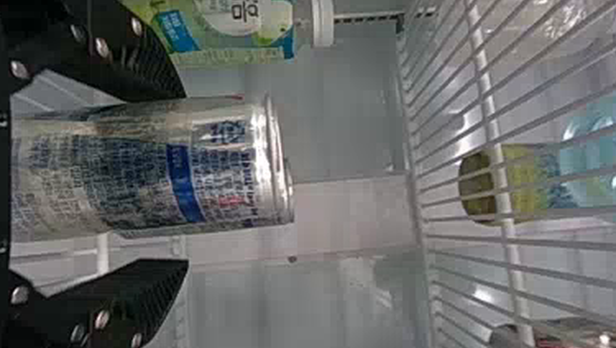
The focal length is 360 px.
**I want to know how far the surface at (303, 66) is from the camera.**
0.450 metres

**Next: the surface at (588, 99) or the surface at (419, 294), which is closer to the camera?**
The surface at (588, 99)

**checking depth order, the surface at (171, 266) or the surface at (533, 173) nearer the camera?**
The surface at (171, 266)

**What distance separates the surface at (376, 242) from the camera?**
0.412 metres

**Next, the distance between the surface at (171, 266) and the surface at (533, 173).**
0.240 metres

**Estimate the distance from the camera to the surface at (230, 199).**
0.135 metres

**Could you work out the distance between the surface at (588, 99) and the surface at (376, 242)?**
0.279 metres

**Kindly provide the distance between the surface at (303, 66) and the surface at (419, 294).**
0.309 metres

